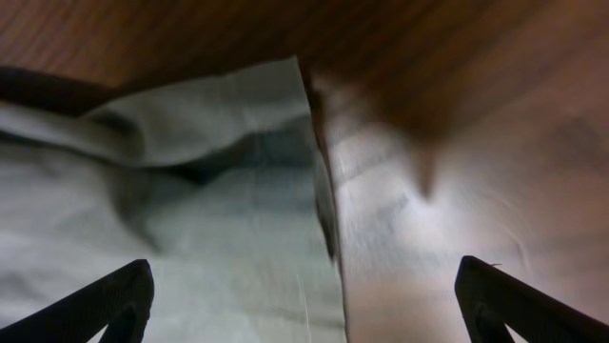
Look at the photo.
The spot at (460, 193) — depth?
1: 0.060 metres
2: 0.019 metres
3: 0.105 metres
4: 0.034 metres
3

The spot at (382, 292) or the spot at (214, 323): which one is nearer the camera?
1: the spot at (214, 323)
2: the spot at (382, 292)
2

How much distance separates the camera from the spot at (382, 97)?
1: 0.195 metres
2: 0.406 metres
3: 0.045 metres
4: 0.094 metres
4

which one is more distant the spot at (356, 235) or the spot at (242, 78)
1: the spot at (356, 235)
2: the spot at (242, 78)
1

